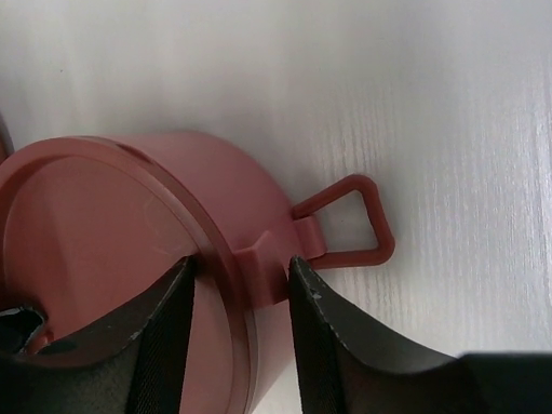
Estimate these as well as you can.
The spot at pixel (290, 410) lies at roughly 21.8 centimetres from the camera.
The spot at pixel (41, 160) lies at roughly 16.5 centimetres from the camera.
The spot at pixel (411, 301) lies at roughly 18.2 centimetres from the camera.
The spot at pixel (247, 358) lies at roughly 14.1 centimetres from the camera.
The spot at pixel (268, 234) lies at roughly 15.0 centimetres from the camera.
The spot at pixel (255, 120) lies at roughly 19.6 centimetres from the camera.
